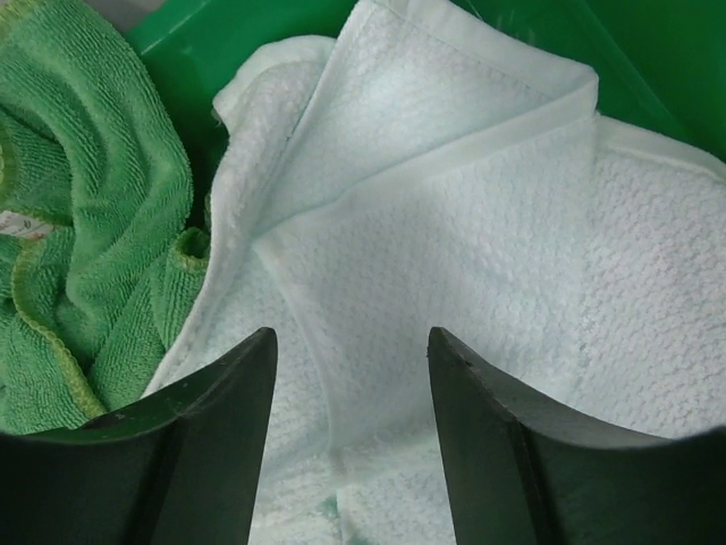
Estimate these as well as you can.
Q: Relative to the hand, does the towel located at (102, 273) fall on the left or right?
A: Left.
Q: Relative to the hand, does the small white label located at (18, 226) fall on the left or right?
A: Left.
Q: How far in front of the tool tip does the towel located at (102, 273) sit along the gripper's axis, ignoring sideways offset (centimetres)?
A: 2.3 cm.
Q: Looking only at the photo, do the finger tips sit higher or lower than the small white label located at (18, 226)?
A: Lower.
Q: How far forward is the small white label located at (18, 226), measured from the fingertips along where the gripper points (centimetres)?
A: 3.4 cm.
